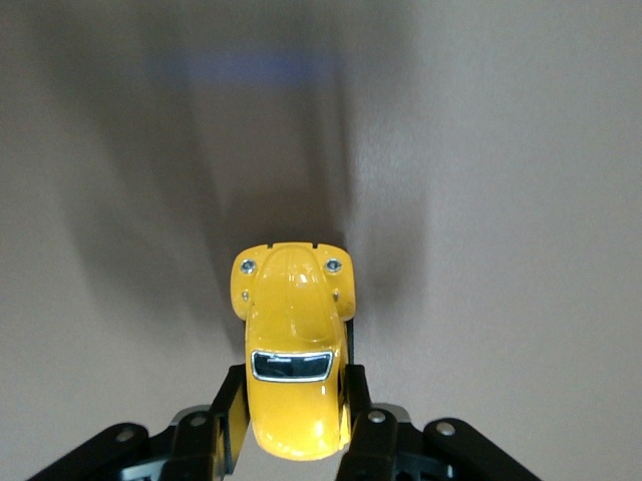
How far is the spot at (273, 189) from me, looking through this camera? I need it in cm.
15.0 centimeters.

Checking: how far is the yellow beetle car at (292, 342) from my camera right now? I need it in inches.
5.0 inches.

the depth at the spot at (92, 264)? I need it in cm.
16.0 centimeters.

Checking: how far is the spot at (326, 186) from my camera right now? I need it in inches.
5.9 inches.

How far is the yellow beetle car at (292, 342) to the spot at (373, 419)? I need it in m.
0.034 meters.

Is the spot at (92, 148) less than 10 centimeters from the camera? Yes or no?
No.

